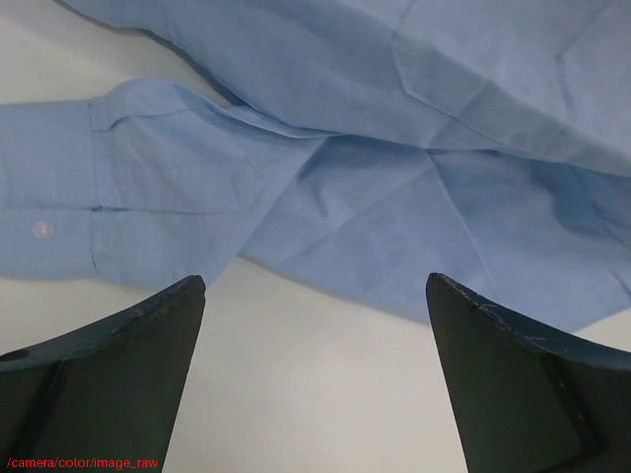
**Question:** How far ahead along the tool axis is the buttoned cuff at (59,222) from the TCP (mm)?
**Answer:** Roughly 70 mm.

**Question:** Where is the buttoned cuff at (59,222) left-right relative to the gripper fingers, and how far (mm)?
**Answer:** 157 mm left, approximately.

